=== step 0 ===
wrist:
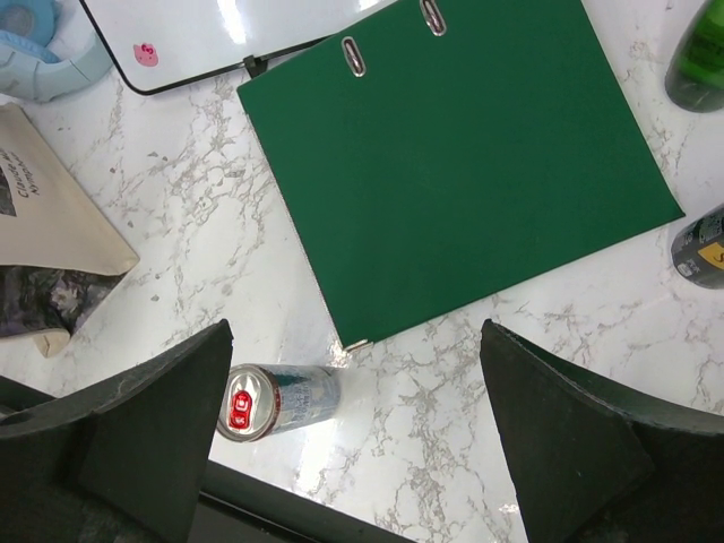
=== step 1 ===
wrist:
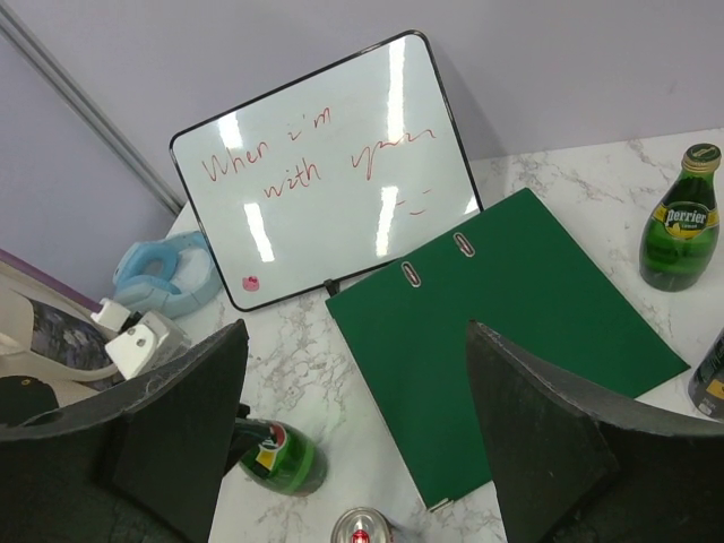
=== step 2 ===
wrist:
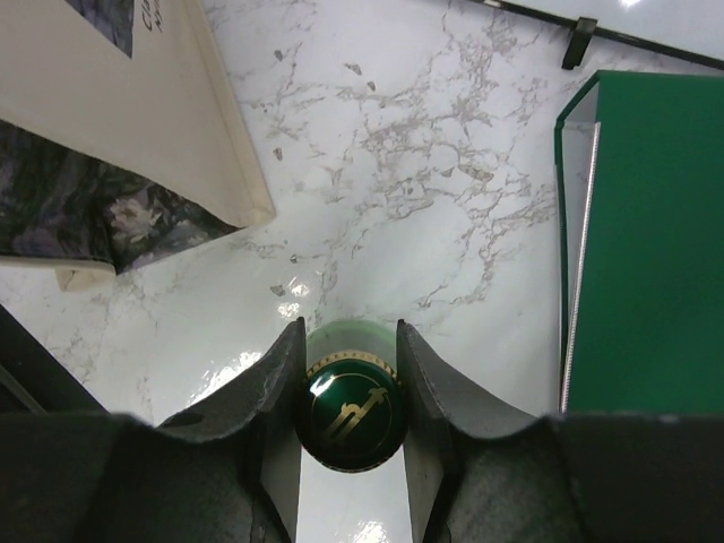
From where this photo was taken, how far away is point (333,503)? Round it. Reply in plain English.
Roughly 6 cm.

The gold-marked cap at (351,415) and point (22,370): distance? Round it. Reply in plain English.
It comes to 32 cm.

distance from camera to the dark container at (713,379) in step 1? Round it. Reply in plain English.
The camera is 38 cm from the dark container at (713,379) in step 1.

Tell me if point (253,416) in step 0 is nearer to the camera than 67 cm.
Yes

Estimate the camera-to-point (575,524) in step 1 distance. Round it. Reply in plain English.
I'd estimate 7 cm.

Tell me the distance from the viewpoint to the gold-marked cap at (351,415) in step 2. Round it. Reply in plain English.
10 cm from the camera.

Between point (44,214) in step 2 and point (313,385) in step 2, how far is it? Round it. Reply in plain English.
About 25 cm, straight-line.

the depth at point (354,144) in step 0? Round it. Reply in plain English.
Around 41 cm.

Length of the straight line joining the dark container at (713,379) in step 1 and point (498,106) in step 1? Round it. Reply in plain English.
~47 cm

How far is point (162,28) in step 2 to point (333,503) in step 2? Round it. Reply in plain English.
Just about 34 cm.

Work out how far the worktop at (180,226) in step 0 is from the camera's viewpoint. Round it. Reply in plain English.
51 cm, roughly.

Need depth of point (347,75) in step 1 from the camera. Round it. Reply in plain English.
It's about 62 cm away.

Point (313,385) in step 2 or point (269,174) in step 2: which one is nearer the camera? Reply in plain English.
Point (313,385) in step 2, by the look of it.

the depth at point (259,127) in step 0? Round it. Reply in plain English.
Estimated at 43 cm.

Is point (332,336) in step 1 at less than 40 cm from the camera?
No

